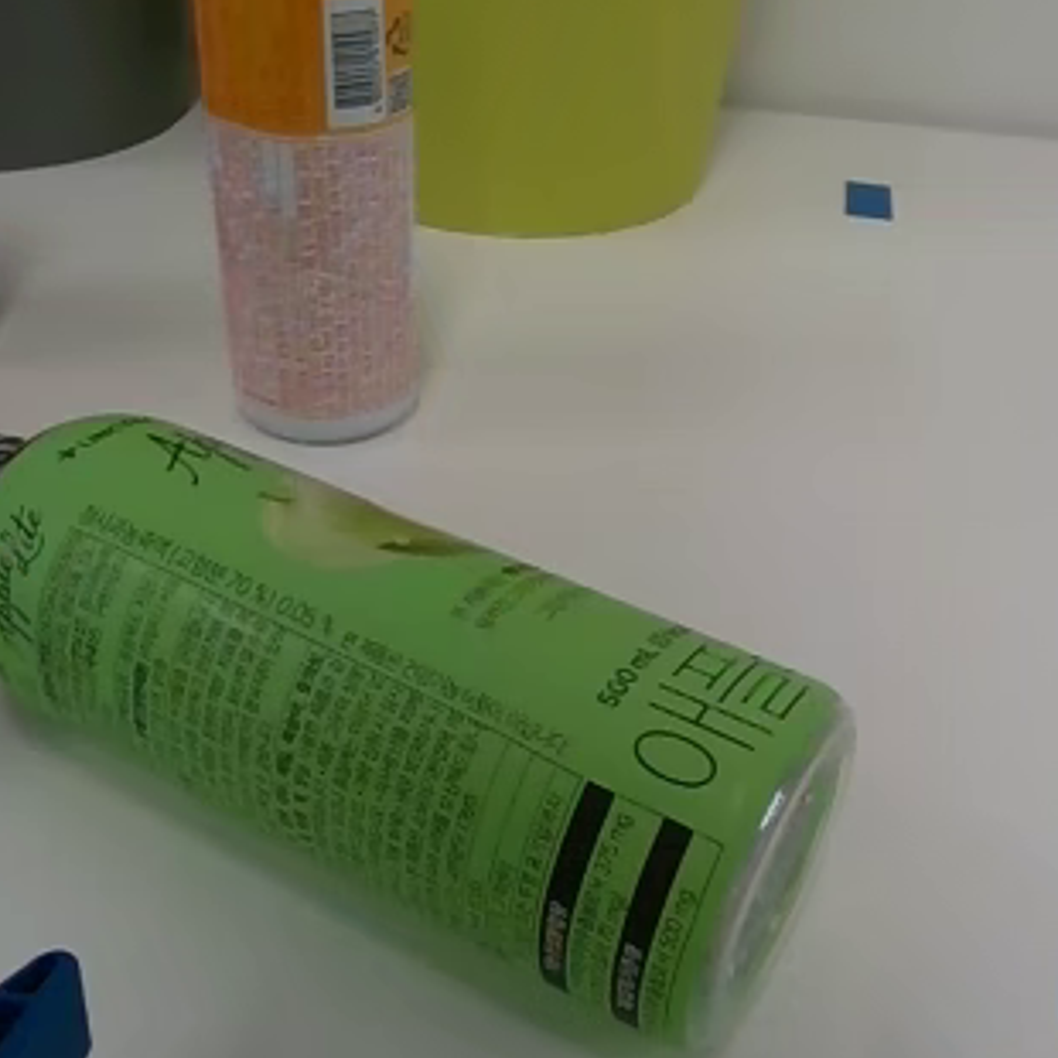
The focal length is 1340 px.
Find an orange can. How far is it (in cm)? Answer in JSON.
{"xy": [302, 22], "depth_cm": 30.1}
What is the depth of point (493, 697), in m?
0.21
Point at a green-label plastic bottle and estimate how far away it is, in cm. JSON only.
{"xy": [636, 817], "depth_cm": 19.7}
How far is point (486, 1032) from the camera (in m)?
0.23
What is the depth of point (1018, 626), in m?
0.33
